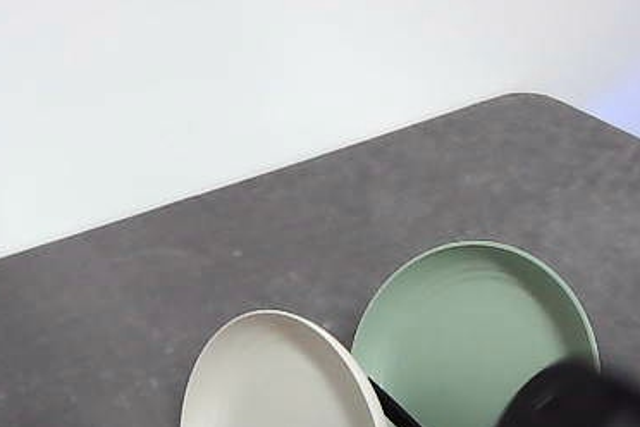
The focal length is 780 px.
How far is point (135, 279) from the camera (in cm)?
83.9
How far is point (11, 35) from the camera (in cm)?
74.9
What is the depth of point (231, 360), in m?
0.558
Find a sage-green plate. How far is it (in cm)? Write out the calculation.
Position in the image: (460, 327)
Edges: (392, 396), (556, 273)
Size in the image = sqrt((556 - 392)^2 + (396 - 273)^2) = 205 px
Physical size: about 15.5 cm
Depth = focal length * physical size / size in the image = 780 * 15.5 / 205 = 59.0 cm
